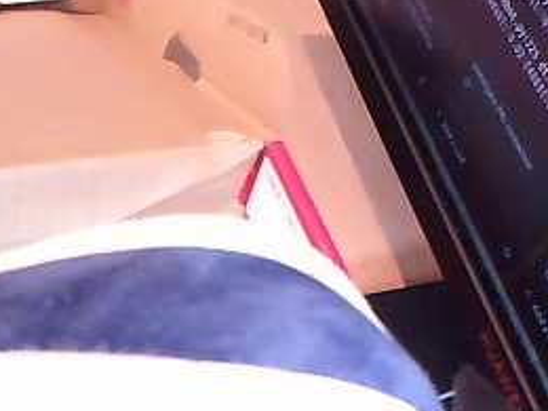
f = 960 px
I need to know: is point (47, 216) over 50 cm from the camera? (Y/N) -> N
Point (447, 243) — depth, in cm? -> 35.7 cm from the camera.
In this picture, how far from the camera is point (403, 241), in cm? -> Its depth is about 49.6 cm.
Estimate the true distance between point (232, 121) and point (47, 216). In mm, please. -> Best guess: 81 mm.
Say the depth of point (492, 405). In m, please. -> It's 0.115 m away.
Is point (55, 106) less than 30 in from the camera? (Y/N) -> Y
